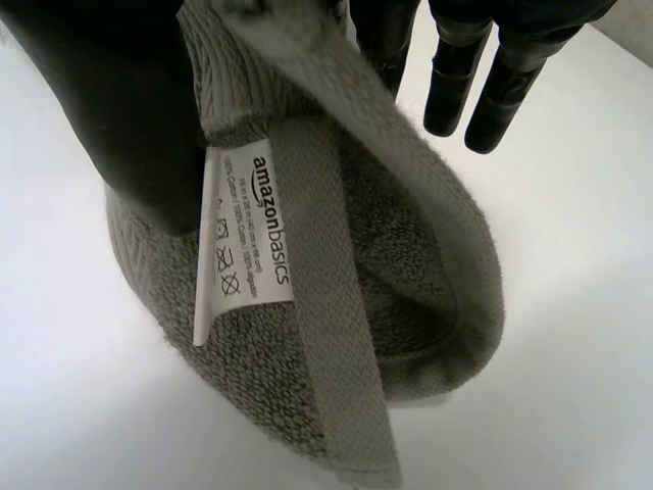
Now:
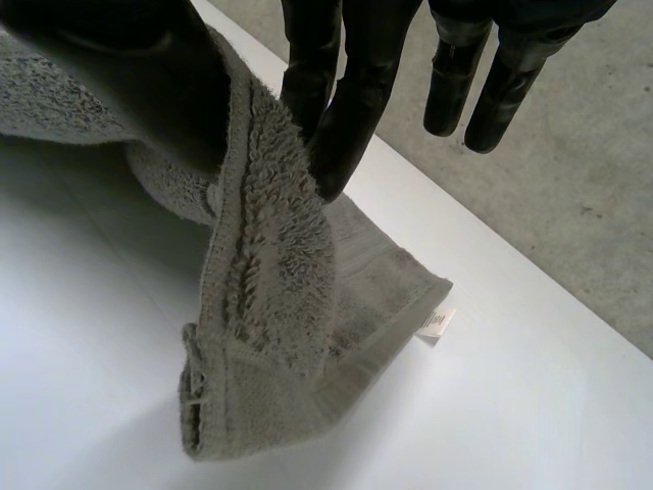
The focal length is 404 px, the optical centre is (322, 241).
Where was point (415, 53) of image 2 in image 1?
out of view
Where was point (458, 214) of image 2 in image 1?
out of view
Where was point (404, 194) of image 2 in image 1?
[652, 115]
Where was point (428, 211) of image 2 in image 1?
out of view
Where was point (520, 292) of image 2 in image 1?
out of view
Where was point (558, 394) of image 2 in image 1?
out of view
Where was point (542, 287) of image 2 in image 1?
out of view
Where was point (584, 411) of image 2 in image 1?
out of view
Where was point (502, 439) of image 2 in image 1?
out of view
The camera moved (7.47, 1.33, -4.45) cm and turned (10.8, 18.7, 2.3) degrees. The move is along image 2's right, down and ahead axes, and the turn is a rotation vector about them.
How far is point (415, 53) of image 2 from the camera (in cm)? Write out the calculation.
In image 1: out of view, so can't triangulate
Depth by eye ≈ 65.4 cm
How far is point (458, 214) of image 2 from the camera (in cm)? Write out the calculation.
In image 1: out of view, so can't triangulate
Depth by eye ≈ 62.7 cm
